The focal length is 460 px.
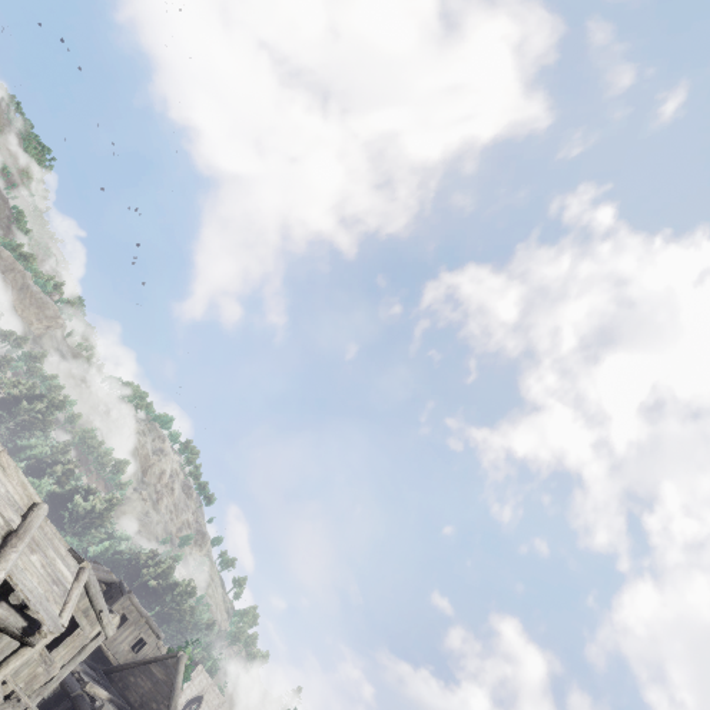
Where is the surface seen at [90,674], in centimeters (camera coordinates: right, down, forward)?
(-1285, 1561, 2064)

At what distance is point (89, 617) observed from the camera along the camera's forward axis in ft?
45.3

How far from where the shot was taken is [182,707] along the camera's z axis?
44.5 meters

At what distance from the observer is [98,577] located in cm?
3065

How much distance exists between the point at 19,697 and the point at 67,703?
789cm

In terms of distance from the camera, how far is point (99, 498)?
66996 millimetres

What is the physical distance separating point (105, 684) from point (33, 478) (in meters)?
69.3

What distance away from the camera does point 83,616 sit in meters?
13.6

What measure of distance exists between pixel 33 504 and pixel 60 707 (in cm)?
1196

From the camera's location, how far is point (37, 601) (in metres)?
11.0

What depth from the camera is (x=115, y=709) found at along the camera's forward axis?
60.8ft

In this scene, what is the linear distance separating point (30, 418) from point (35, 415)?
76 centimetres

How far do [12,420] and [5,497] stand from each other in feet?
256

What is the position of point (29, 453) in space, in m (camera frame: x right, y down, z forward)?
(-56.32, 17.38, 75.65)

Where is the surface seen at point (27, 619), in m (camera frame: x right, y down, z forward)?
(-8.38, 6.80, 10.91)

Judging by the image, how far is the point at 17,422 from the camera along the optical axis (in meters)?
73.6

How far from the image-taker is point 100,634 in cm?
1389

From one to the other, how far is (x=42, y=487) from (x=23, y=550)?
7801 centimetres
